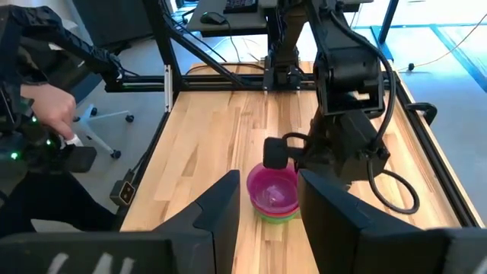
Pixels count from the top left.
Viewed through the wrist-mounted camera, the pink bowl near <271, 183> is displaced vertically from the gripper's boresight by 9.1in down.
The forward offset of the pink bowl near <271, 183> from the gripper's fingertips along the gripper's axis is 15.0in.
